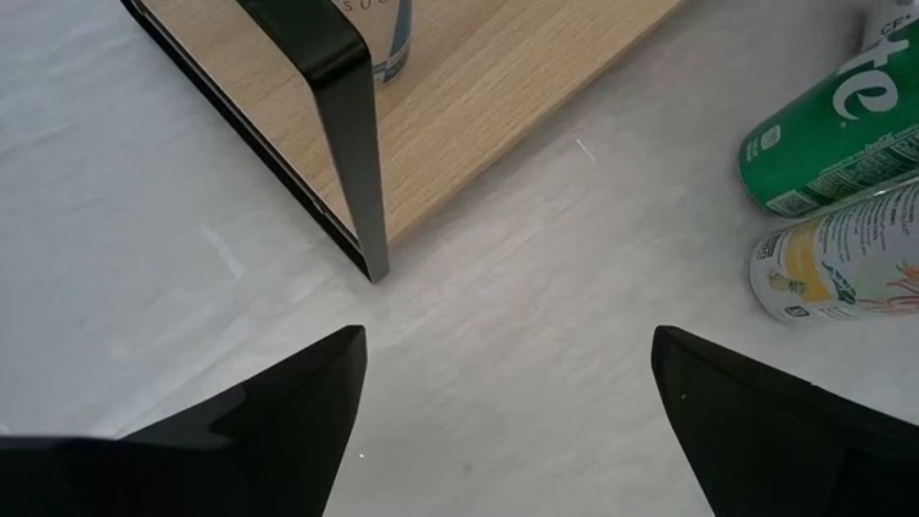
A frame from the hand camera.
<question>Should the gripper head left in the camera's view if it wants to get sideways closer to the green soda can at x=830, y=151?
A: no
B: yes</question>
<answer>A</answer>
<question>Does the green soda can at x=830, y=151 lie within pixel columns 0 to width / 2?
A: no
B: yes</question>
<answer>A</answer>
